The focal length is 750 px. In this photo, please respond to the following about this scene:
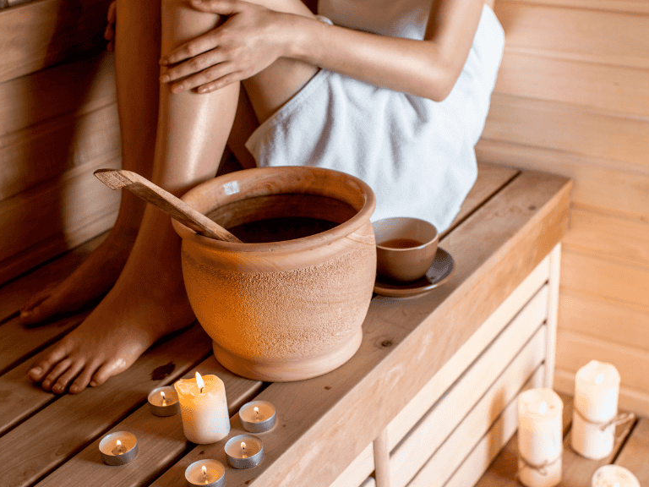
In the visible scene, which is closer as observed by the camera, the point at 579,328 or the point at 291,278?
the point at 291,278

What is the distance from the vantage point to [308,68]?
1.38m

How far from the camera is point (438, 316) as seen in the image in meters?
1.36

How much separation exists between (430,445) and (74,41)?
1.13m

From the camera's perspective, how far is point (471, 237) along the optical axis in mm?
1592

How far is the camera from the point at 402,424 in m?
1.41

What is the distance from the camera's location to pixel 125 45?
147 centimetres

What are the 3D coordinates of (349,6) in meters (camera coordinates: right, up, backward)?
(0.05, 0.50, -1.58)

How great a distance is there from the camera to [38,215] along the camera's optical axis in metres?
1.63

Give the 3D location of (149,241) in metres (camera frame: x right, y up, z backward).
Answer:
(-0.30, 0.00, -1.30)

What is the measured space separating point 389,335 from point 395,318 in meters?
0.05

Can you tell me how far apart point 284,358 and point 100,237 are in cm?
80

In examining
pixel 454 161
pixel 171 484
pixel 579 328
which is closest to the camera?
pixel 171 484

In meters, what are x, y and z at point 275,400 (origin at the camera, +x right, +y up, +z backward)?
(-0.08, -0.24, -1.16)

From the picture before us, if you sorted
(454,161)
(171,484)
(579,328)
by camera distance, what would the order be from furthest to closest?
(579,328), (454,161), (171,484)

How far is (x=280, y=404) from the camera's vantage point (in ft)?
3.77

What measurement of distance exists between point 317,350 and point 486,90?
0.80 metres

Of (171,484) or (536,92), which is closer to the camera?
(171,484)

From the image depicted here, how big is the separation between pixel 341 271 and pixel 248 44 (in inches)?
16.8

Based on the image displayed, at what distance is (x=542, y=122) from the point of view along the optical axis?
180 centimetres

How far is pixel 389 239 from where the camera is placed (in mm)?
1428

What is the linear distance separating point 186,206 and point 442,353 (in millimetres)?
602

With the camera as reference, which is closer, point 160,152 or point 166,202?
point 166,202
